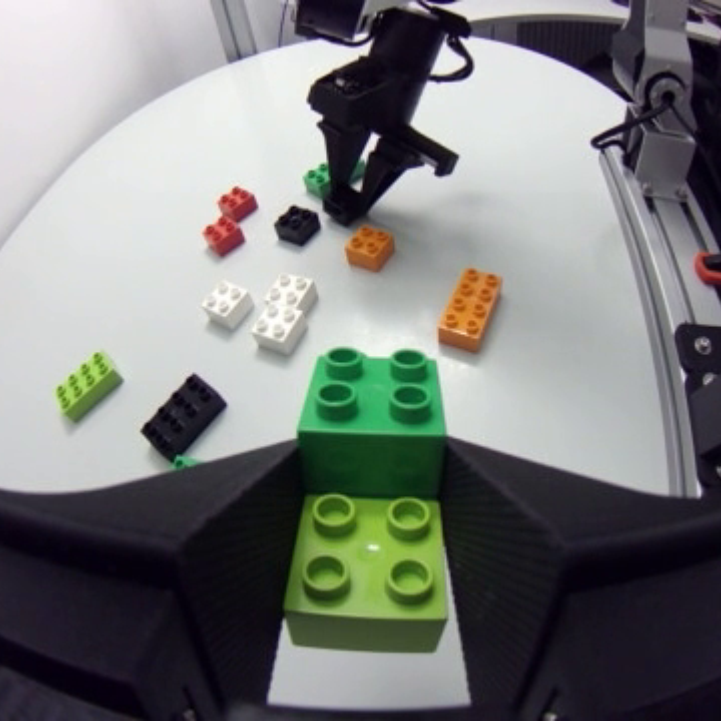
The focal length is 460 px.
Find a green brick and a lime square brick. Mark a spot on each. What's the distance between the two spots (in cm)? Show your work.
Green brick: at (373, 423), depth ≈ 9.4 cm
Lime square brick: at (93, 381), depth ≈ 33.9 cm
Offset across the image ≈ 23.8 cm
Depth offset = 33.9 - 9.4 = 24.5 cm
Distance = sqrt(offset across the image^2 + depth offset^2) = sqrt(23.8^2 + 24.5^2) = 34.2 cm
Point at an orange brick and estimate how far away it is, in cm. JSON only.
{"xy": [471, 307], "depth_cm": 33.2}
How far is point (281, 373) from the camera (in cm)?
34.2
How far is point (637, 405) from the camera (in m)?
0.281
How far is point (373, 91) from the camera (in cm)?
31.6
